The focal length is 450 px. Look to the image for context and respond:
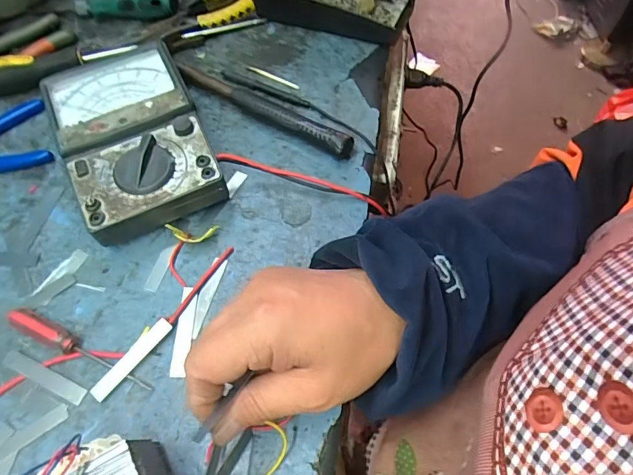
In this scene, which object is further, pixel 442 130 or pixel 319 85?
pixel 442 130

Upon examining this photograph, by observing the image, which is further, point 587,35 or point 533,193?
point 587,35

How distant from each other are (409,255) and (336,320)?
5.8cm

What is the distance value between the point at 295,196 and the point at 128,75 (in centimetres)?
18.7

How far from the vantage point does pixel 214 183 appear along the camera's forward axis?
349 millimetres

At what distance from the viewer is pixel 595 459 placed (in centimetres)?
15.7

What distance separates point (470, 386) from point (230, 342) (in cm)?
17.8

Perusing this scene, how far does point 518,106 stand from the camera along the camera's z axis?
1.528 metres

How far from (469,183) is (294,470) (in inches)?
48.40

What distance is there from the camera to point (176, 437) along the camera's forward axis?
29.3 cm

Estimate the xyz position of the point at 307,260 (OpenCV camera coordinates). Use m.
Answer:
(-0.007, 0.018, 0.349)

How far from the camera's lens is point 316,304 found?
9.30 inches

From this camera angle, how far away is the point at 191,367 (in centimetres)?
22.9

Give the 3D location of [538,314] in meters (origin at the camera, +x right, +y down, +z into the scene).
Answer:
(0.138, 0.048, 0.278)

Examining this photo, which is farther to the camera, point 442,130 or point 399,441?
point 442,130

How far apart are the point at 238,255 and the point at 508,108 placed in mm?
1445

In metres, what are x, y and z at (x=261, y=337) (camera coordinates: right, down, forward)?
(-0.028, 0.050, 0.223)

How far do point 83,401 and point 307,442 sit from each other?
15.6 cm

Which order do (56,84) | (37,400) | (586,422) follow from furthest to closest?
(56,84), (37,400), (586,422)

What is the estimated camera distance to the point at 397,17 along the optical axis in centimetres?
48.6

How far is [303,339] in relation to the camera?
0.224 metres

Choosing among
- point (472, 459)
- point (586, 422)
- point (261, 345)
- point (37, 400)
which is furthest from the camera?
point (37, 400)

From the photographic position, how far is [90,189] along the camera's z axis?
344mm
